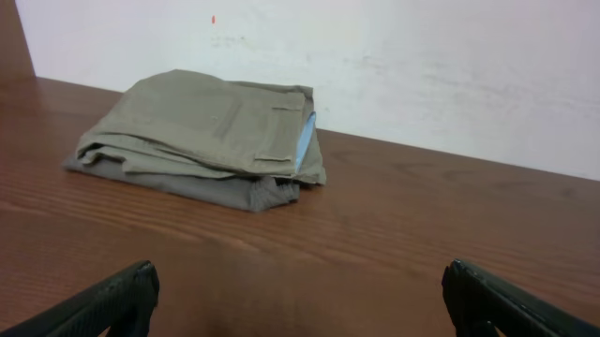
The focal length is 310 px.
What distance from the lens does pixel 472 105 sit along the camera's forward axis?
0.575 m

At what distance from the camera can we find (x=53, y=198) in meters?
0.332

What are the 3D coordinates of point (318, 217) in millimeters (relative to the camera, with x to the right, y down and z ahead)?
(20, 61, 385)

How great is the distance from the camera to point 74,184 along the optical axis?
1.172 ft

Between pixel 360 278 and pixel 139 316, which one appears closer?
pixel 139 316

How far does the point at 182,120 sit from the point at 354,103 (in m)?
0.320

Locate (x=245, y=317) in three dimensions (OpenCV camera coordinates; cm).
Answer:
(-4.8, 12.6, 25.6)

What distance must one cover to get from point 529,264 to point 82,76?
81.2 centimetres

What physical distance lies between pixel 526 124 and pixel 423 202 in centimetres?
31.8

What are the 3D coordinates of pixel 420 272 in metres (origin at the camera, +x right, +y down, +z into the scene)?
(0.130, 0.114, 0.334)

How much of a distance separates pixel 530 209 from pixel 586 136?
0.248 meters

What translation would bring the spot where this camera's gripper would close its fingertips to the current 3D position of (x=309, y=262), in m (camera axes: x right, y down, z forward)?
(0.009, 0.064, 0.224)

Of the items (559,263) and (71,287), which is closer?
(71,287)

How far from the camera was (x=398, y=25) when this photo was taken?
0.517 m

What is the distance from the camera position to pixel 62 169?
1.234ft

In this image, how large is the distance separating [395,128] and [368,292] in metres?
0.388

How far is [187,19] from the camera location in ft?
1.744

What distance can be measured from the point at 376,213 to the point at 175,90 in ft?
1.214

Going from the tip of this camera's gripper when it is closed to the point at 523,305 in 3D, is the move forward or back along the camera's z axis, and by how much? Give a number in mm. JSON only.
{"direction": "back", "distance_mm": 30}

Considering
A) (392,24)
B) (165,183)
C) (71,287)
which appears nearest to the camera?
(71,287)

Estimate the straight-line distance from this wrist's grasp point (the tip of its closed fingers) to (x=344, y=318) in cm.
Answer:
20.6

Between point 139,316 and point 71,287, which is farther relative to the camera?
point 71,287

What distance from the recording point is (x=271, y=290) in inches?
11.13

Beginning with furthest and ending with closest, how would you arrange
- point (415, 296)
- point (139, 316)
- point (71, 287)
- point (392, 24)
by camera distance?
point (392, 24)
point (415, 296)
point (71, 287)
point (139, 316)

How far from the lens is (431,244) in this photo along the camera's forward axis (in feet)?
1.236

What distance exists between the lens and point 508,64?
53.5cm

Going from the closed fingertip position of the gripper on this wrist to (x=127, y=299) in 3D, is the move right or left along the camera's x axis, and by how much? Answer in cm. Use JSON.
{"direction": "left", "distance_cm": 4.5}
